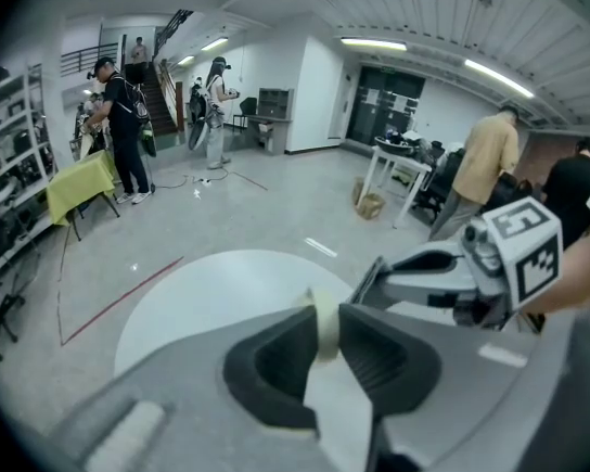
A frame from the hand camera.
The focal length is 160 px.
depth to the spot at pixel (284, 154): 3270 millimetres
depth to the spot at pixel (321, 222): 1629 millimetres
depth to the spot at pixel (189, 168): 2369 millimetres
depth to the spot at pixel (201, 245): 1274 millimetres
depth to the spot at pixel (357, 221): 1705 millimetres
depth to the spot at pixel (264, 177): 2308 millimetres
